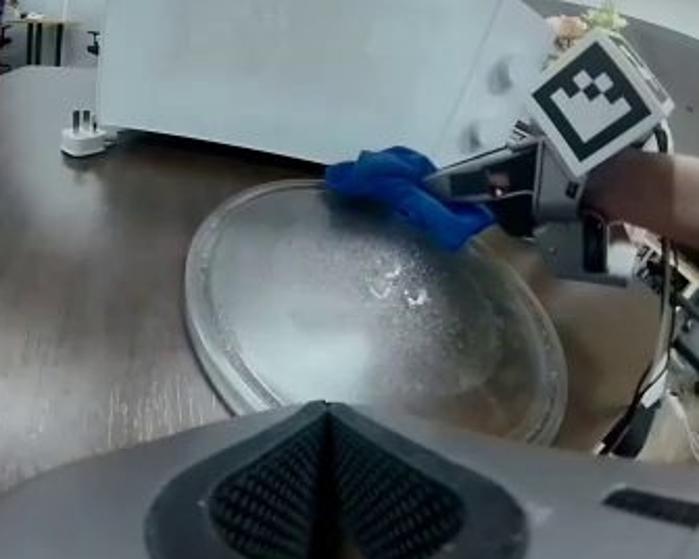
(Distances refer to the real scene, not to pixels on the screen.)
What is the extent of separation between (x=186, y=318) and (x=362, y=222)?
0.164 metres

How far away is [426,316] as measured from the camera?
202 mm

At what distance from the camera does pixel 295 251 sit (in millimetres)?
202

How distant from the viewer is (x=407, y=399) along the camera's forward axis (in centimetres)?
15.2

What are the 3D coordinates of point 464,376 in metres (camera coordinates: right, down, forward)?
(0.065, 0.056, 0.174)

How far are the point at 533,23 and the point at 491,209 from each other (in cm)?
23.7

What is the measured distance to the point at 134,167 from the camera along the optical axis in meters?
0.222

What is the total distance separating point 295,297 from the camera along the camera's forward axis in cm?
17.3

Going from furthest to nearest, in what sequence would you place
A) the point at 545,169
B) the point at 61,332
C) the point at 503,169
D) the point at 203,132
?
1. the point at 203,132
2. the point at 503,169
3. the point at 545,169
4. the point at 61,332

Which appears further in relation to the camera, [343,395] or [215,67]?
[215,67]

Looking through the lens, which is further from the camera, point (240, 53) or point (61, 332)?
point (240, 53)

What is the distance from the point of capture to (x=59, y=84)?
32.7cm

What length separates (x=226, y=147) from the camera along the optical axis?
30.3 centimetres

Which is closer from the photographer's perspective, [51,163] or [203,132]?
[51,163]

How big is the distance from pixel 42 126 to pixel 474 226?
44.3cm

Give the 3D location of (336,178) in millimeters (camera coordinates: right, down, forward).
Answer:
(-11, -90, 271)

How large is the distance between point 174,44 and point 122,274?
205 millimetres

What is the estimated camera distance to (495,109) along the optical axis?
32.3 cm

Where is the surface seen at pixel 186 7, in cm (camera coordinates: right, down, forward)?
(-13.0, -22.1, 18.1)

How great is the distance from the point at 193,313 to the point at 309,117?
0.230 metres

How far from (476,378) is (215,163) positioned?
281 mm

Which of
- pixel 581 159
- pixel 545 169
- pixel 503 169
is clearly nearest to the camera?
pixel 581 159

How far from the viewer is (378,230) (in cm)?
26.1
